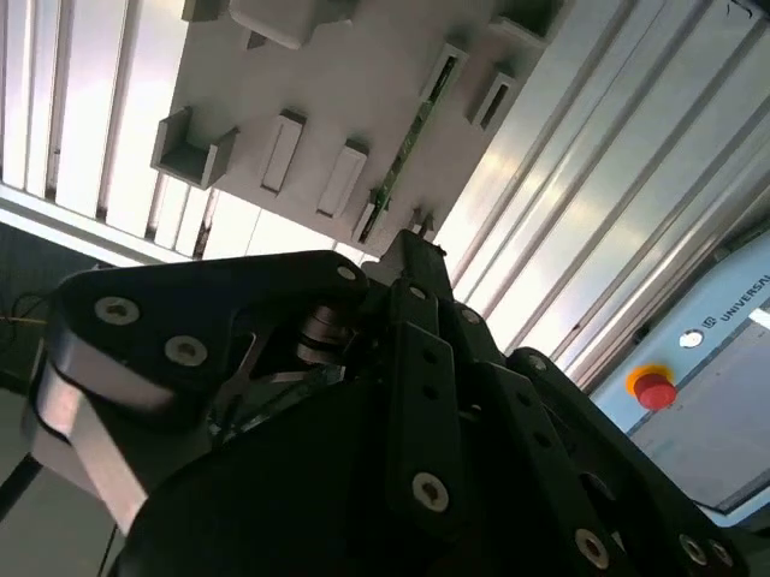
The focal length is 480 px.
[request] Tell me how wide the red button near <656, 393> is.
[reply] 30 millimeters
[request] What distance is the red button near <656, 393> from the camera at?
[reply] 374 millimeters
